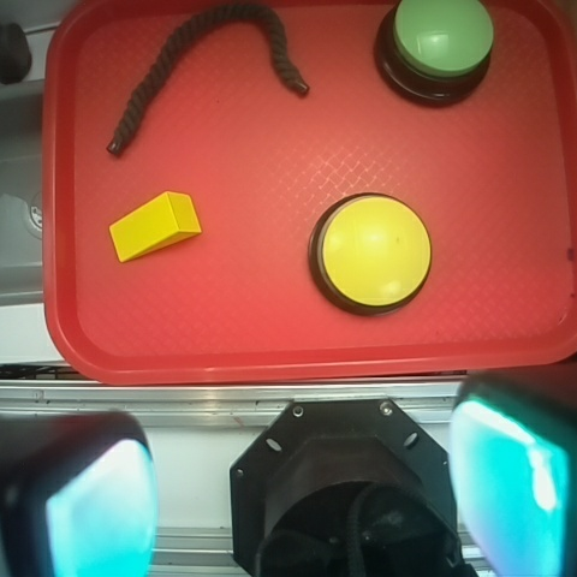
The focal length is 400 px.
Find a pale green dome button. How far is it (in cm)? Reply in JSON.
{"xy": [438, 37], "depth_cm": 28.0}
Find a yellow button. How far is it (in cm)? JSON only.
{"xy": [372, 253], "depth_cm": 27.3}
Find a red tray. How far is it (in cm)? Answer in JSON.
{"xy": [301, 323], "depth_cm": 30.3}
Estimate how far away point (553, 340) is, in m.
0.298
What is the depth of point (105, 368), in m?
0.292
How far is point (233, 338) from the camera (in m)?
0.303
